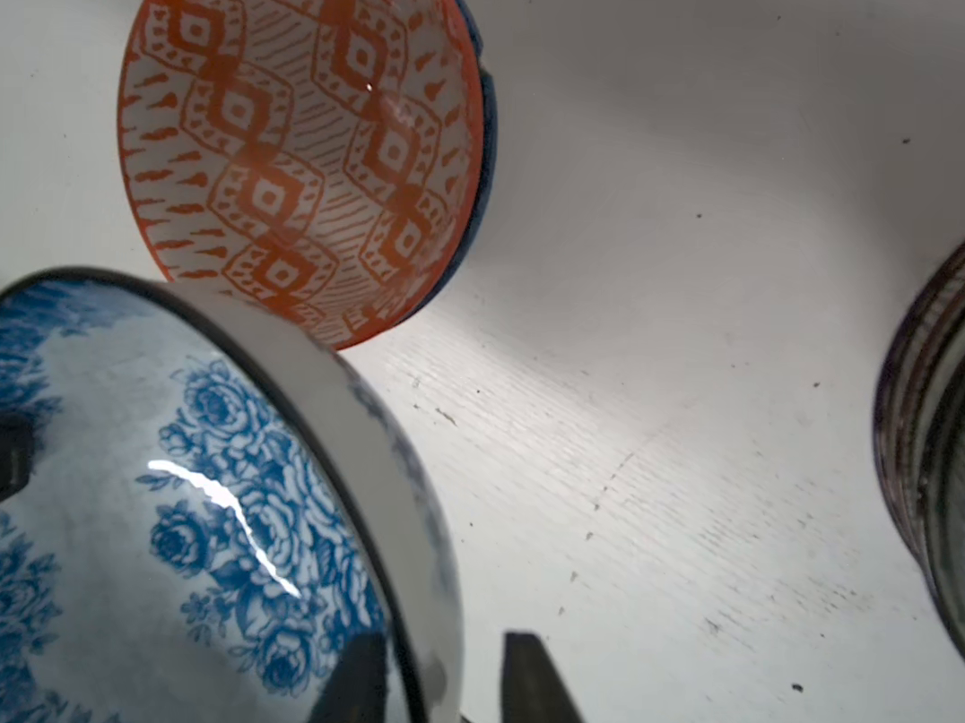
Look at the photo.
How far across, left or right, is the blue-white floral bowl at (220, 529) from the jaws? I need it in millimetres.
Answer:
left 50
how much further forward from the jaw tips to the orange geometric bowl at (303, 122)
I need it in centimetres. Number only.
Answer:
16.1
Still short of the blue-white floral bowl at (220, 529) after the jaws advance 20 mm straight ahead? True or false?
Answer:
True.
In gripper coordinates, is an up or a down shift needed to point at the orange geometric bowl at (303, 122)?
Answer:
up
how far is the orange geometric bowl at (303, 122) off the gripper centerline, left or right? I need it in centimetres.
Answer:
left 4.7
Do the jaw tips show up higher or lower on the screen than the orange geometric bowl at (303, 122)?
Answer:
Lower.
